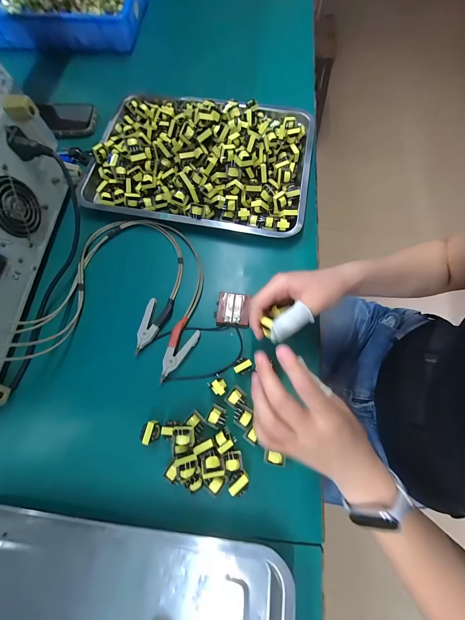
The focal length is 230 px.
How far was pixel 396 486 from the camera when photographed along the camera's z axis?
0.766 feet

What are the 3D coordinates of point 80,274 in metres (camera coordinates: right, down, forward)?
(-0.241, -0.056, 0.371)

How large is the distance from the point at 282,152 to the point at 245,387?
0.41 meters

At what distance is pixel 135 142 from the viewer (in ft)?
1.27

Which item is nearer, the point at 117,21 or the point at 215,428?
the point at 215,428

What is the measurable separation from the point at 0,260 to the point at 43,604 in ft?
1.34

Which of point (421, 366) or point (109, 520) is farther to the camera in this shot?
point (421, 366)

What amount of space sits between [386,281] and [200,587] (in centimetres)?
42.9

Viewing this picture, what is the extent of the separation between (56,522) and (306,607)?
0.28 m

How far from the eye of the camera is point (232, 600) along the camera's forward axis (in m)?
0.25

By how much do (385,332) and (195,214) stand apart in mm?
394

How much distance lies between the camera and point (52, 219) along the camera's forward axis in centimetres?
38.7

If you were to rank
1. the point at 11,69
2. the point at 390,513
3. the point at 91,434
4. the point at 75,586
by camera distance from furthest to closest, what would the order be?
the point at 11,69 > the point at 91,434 > the point at 75,586 > the point at 390,513

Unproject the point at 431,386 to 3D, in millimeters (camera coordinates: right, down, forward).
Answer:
(325, 125, 382)

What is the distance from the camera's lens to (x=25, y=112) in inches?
12.25

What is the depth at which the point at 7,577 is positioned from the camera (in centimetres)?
26.2

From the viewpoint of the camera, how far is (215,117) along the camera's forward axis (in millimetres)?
383

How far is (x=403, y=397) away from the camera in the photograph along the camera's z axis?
0.40 m

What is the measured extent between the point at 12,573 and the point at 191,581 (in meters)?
0.20

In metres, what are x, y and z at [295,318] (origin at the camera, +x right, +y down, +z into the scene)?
(0.069, 0.010, 0.257)

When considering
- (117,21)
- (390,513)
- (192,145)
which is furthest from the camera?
(117,21)

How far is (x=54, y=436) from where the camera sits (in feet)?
1.33

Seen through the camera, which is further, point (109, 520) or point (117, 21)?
point (117, 21)
